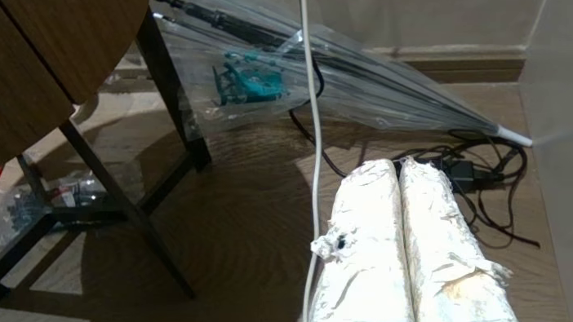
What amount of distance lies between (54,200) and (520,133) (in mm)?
769

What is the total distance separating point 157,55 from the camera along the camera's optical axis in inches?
27.52

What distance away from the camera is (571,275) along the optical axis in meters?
0.686

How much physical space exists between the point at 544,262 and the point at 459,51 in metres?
0.381

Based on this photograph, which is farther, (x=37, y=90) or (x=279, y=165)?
(x=279, y=165)

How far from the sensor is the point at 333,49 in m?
0.840

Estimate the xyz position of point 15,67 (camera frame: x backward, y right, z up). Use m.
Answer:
(-0.343, -0.161, 0.055)

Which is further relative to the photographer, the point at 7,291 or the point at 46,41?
the point at 7,291

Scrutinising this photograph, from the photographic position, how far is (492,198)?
2.709 ft

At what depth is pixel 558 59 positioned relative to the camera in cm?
72.7

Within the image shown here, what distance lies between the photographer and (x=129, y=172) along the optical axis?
895 millimetres

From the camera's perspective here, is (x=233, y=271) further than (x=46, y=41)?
Yes

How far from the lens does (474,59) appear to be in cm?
89.6

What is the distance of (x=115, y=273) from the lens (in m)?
0.794

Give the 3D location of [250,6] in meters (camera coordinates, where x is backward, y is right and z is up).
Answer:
(-0.817, -0.049, 0.228)

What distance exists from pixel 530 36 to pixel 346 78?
31.3 cm

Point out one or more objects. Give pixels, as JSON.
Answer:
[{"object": "clear umbrella", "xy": [378, 90]}]

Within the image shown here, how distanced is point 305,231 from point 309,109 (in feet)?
0.782
